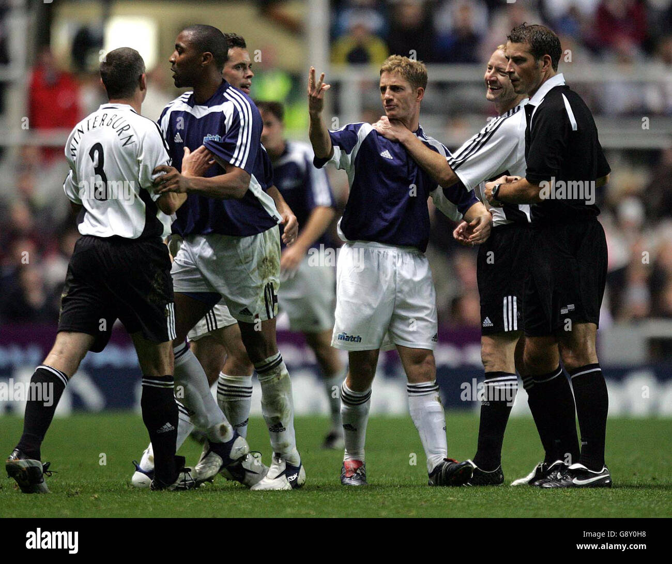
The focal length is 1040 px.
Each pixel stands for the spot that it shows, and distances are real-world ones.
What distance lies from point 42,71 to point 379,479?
10574mm

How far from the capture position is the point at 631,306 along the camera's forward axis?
13578 millimetres

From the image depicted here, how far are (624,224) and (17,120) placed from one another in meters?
8.88

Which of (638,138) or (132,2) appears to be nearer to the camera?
(638,138)

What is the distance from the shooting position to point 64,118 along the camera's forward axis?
14.8 meters

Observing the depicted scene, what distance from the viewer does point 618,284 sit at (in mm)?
13711

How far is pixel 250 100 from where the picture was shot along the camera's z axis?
546cm

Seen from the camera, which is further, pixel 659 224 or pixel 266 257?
pixel 659 224

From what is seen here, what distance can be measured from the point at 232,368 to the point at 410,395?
116 cm

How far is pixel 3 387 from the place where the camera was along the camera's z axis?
1151cm

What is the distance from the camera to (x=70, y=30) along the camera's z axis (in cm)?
1800

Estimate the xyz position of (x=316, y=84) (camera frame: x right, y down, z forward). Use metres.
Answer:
(-0.10, -0.99, 5.25)

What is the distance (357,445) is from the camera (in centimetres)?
591

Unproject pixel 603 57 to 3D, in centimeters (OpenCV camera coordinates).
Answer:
(416, -350, 1623)

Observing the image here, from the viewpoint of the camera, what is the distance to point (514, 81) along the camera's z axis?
18.8ft

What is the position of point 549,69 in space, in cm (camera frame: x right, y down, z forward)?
(117, -117, 571)

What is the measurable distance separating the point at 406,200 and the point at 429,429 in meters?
1.26

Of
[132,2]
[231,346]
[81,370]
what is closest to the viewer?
[231,346]

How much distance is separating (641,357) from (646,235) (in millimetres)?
2874

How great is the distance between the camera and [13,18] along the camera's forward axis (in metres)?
15.5

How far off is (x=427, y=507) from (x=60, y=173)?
11.2m

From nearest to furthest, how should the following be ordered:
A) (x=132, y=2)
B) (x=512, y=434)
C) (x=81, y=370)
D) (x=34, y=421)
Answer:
(x=34, y=421), (x=512, y=434), (x=81, y=370), (x=132, y=2)

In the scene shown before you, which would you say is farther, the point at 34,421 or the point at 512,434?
the point at 512,434
